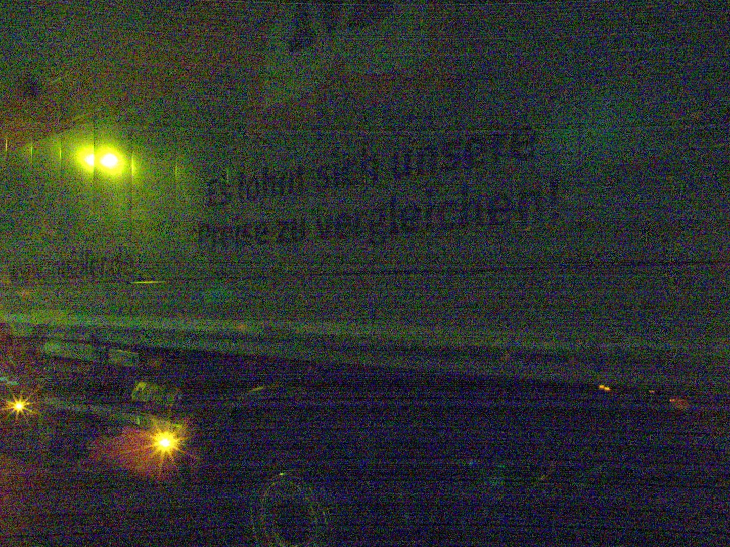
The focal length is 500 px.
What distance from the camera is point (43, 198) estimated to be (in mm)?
3502

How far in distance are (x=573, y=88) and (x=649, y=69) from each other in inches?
7.9

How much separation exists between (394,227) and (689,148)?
1.15 metres

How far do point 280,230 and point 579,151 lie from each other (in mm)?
1172

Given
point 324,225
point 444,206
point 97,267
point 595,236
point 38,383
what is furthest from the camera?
point 38,383

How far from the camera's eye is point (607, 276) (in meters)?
1.31

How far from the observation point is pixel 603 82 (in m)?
1.33

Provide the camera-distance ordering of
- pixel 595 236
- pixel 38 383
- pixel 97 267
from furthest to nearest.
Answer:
1. pixel 38 383
2. pixel 97 267
3. pixel 595 236

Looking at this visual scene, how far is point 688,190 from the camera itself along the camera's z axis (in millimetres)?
1294

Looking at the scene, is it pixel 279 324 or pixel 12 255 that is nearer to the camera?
pixel 279 324

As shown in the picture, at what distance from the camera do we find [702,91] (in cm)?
129

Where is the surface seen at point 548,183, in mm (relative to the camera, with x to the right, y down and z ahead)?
(586, -277, 1551)

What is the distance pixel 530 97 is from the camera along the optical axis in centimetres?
143

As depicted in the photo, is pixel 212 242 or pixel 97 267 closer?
pixel 212 242

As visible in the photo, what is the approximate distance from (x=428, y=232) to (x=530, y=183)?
0.38 meters

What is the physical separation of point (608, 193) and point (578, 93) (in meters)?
0.38

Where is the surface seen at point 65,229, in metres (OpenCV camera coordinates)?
(-1.89, -0.27, 3.33)

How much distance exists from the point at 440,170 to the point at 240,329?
113 cm

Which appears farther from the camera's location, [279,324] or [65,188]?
[65,188]

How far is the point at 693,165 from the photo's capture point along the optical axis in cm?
130

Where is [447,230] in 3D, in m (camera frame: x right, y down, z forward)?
(0.27, -0.14, 1.60)

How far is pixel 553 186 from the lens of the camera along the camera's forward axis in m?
1.41

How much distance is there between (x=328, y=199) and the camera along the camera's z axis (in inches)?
80.0
